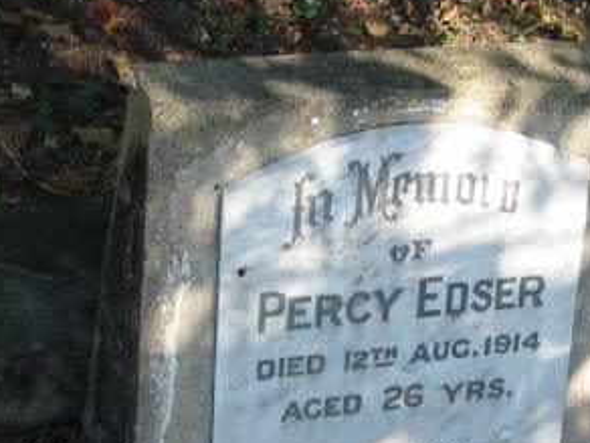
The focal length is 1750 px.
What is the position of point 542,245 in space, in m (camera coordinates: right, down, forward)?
(0.54, 0.05, 3.81)

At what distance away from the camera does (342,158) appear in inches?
139

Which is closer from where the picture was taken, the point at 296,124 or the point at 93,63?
the point at 296,124

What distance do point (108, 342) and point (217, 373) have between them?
34 centimetres

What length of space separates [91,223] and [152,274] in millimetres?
969

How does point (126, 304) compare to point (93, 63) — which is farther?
point (93, 63)

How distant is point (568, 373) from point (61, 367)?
3.91 feet

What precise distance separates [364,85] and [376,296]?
18.8 inches

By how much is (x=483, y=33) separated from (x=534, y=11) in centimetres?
23

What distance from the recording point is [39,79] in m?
5.48

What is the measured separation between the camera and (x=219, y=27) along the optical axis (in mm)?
5740

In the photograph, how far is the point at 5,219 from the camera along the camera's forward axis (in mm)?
4453

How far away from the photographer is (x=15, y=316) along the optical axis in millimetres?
4175

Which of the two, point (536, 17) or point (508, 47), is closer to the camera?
point (508, 47)

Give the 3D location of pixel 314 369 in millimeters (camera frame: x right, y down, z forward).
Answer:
(41, 317, 3758)

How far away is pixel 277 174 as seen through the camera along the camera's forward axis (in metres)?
3.50

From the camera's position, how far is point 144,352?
3.59 metres

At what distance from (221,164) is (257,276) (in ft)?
0.88

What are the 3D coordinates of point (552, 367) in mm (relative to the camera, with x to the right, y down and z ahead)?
(586, 331, 3952)

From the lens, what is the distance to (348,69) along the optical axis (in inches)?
141

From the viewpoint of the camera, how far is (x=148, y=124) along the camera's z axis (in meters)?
3.40
